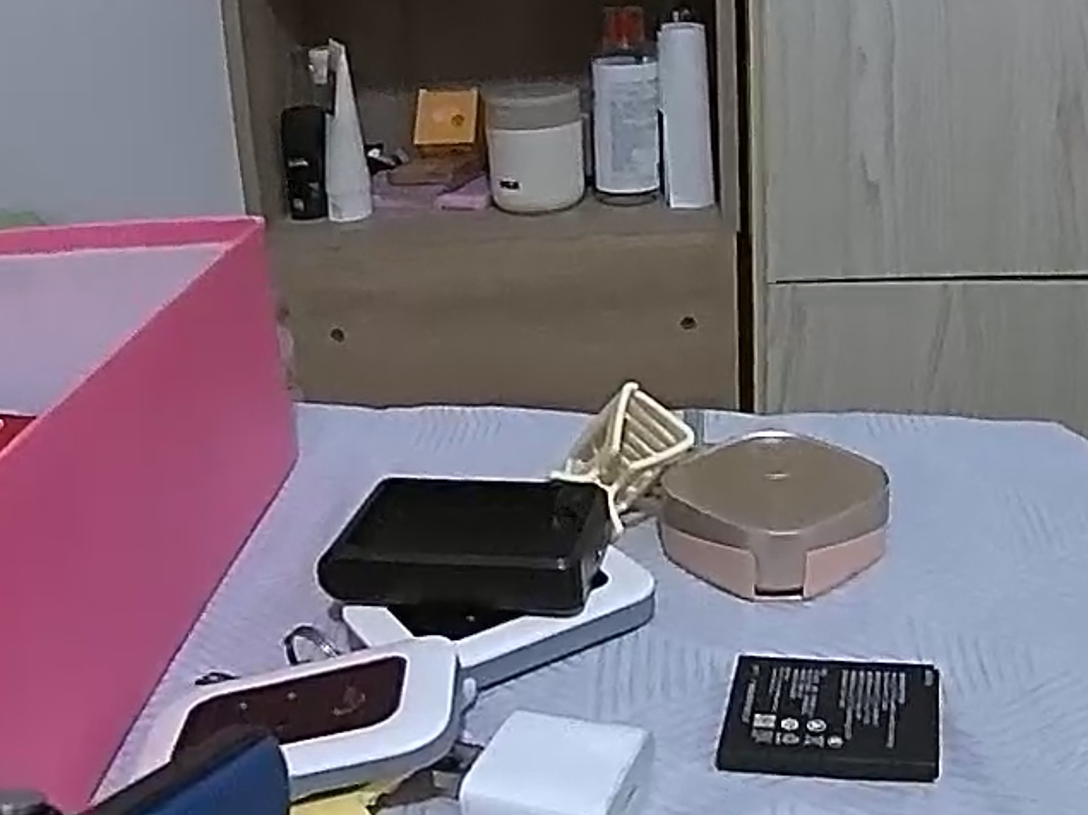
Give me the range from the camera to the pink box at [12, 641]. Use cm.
approximately 30.9 cm

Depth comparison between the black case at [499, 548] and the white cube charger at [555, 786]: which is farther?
the black case

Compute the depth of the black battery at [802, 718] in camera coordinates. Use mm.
approximately 383 mm

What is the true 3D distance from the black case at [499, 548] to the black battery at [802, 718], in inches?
approximately 4.6 in

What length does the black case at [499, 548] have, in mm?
approximately 95 mm

